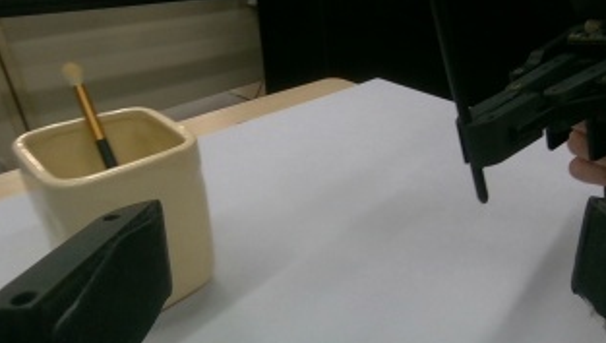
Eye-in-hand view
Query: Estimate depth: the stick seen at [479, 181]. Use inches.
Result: 7.9 inches.
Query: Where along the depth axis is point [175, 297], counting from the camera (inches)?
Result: 10.7 inches.
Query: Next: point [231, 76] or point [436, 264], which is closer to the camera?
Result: Point [436, 264].
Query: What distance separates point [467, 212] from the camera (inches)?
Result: 14.6 inches.
